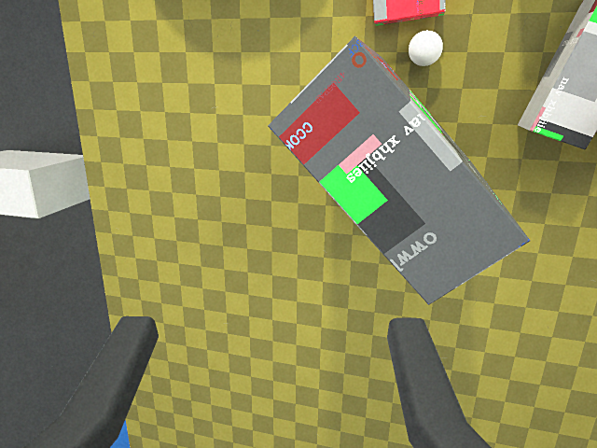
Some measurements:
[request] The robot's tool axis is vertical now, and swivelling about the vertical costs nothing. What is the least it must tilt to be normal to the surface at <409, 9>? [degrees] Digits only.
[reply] 0
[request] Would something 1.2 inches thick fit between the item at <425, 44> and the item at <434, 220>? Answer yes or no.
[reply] No
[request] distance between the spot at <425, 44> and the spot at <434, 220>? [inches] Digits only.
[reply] 7.6
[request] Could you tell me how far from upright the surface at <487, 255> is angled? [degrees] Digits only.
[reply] 90
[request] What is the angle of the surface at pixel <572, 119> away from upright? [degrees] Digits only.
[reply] 90
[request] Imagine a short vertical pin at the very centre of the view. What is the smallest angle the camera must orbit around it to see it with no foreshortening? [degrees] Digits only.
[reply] 66
